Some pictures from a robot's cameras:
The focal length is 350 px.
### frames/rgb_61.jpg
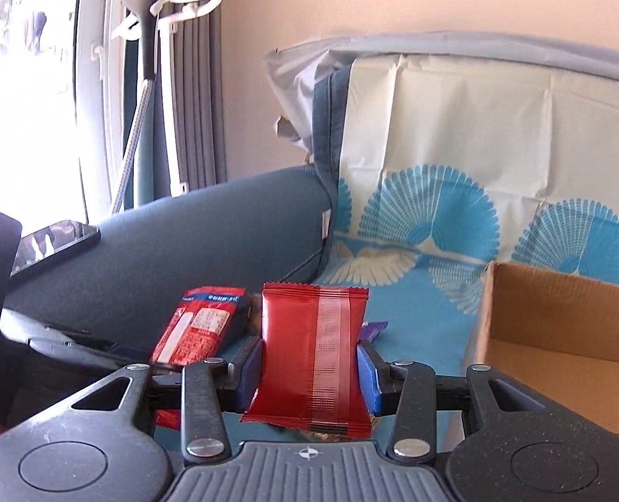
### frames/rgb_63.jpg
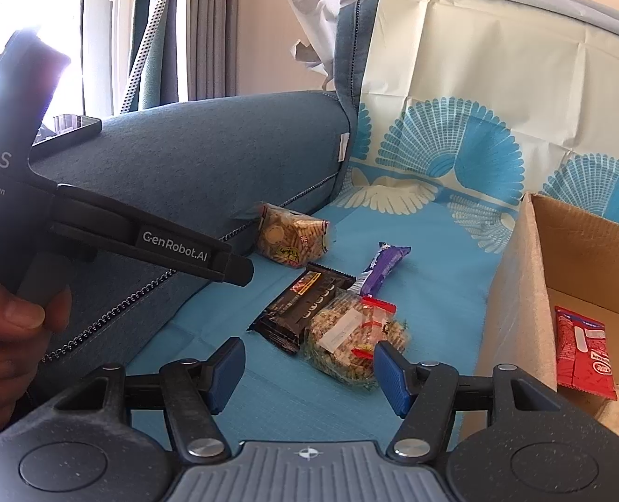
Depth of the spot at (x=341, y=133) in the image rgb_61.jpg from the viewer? 669 mm.
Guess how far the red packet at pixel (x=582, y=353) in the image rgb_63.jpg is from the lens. 214 mm.
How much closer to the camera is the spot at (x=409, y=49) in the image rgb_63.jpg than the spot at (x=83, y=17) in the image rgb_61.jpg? 176 mm.
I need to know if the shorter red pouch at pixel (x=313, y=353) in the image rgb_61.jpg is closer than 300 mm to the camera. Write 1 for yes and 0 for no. 1
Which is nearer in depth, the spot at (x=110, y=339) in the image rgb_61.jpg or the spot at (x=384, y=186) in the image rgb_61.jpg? The spot at (x=110, y=339) in the image rgb_61.jpg.
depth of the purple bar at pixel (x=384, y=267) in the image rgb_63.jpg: 360 mm.
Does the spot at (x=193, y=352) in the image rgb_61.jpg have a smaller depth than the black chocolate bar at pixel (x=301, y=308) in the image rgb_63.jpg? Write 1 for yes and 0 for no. 1
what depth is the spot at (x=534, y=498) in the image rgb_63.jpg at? 36 mm.
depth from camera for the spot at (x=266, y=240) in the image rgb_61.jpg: 484 mm.
